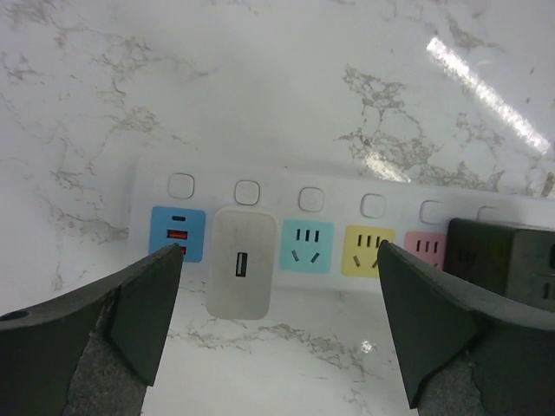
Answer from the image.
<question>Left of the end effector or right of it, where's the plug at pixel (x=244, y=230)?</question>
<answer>left</answer>
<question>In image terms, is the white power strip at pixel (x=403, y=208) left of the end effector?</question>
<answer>No.</answer>
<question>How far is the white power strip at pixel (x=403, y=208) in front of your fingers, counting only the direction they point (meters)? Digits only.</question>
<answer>0.066</answer>
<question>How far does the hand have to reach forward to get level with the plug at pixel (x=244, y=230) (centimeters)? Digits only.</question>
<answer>1.7</answer>
